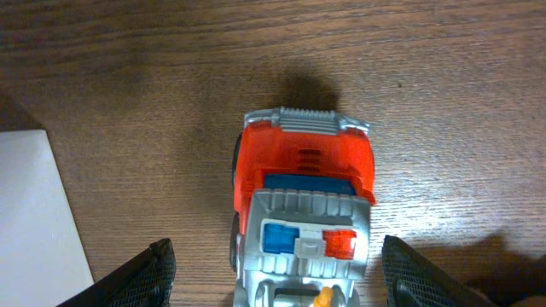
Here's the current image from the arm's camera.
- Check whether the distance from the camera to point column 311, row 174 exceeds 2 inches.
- Yes.
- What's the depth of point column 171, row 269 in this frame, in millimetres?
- Close to 95 millimetres.
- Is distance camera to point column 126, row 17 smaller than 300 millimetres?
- Yes.
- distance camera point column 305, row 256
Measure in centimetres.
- 8.6 centimetres or so.
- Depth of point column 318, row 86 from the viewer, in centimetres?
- Maybe 14.1 centimetres.
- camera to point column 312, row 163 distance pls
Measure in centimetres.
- Roughly 10.4 centimetres.
